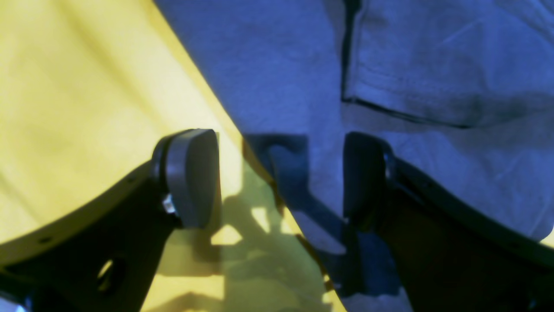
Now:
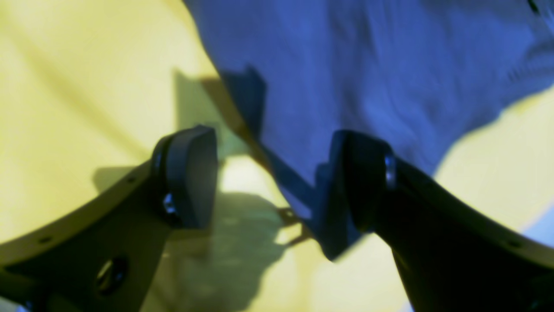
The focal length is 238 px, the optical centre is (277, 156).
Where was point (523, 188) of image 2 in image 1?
out of view
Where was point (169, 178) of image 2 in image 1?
on the gripper
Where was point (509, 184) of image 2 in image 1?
out of view
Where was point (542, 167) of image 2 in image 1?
out of view
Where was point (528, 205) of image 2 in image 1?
out of view
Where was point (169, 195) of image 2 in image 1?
on the gripper
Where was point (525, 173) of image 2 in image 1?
out of view
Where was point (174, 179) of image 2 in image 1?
on the gripper
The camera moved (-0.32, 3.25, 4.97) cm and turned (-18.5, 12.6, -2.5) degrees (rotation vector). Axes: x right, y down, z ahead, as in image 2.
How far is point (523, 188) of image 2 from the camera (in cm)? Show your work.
Same point in image 1: out of view, so can't triangulate
Depth ≈ 22.0 cm
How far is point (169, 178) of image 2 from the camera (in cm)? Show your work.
Same point in image 1: it moves with the camera, so can't triangulate
Depth ≈ 7.4 cm
